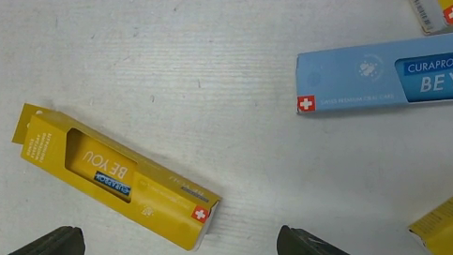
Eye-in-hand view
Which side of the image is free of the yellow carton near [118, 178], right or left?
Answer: right
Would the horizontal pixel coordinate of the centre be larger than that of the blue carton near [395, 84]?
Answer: no
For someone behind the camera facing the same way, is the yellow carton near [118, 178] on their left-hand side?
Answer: yes
